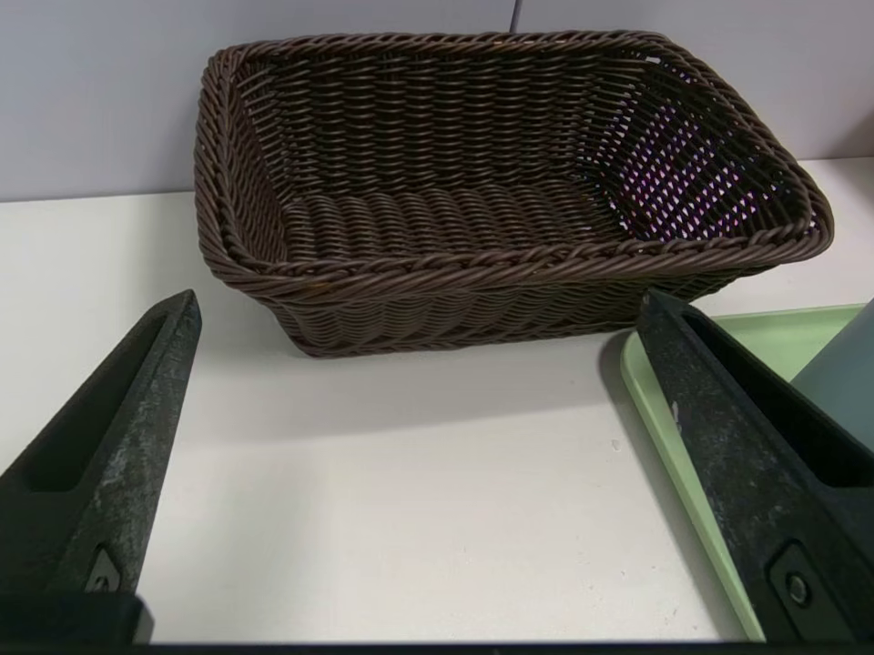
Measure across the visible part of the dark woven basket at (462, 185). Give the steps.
Actual size ≈ 29.2 cm
Edge pixels: (197, 205), (795, 162)
Size in pixels = √((795 - 197)² + (205 - 162)²) = 600 px
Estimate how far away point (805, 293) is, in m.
0.372
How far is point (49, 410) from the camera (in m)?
0.304
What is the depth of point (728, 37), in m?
0.385
